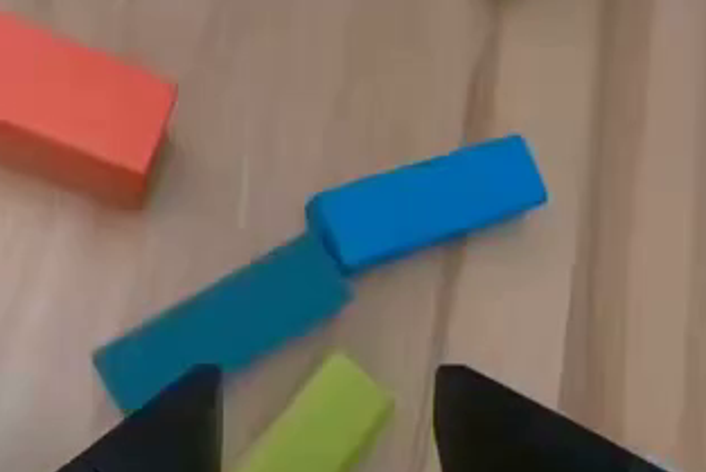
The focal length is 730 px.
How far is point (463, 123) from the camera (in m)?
0.252
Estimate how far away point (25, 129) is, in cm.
18.6
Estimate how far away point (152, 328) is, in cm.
19.7
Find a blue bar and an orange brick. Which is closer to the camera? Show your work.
Blue bar: pixel (287, 292), depth ≈ 20.7 cm
Orange brick: pixel (41, 105), depth ≈ 18.7 cm
Comparison: 18.7 < 20.7
Closer: orange brick
